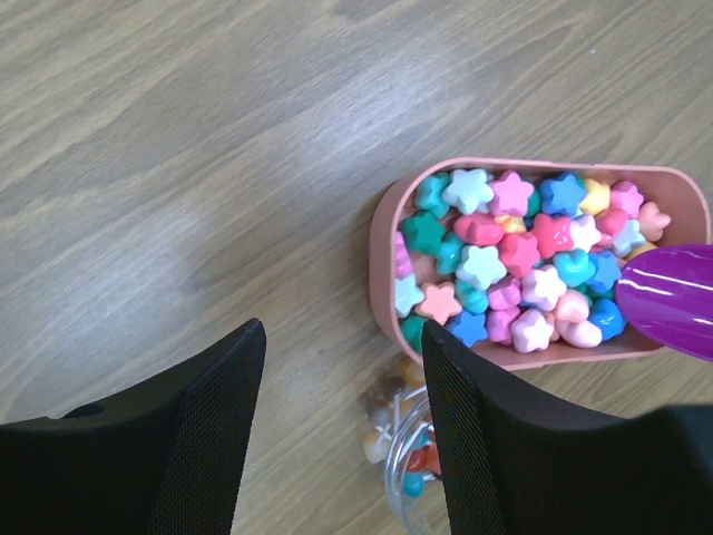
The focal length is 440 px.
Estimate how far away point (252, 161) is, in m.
0.21
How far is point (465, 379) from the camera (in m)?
0.09
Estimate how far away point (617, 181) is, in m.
0.25
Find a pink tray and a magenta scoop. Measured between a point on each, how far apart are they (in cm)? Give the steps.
Pink tray: pixel (664, 186), depth ≈ 24.4 cm
Magenta scoop: pixel (664, 289), depth ≈ 22.2 cm
Gap across the image ≈ 5.9 cm
Depth gap = 24.4 − 22.2 = 2.2 cm
Distance = √(gap across the image² + depth gap²) = √(5.9² + 2.2²) = 6.3 cm
